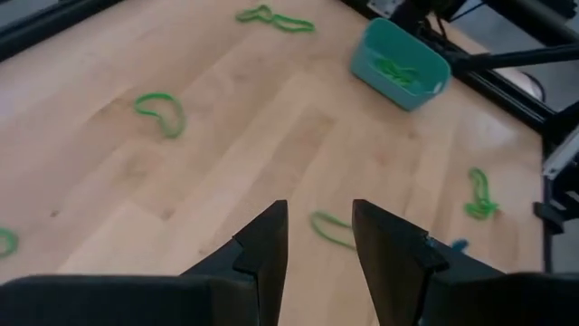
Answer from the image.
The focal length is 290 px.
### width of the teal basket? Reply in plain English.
Somewhere near 158mm.

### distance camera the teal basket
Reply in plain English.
The teal basket sits about 527mm away.

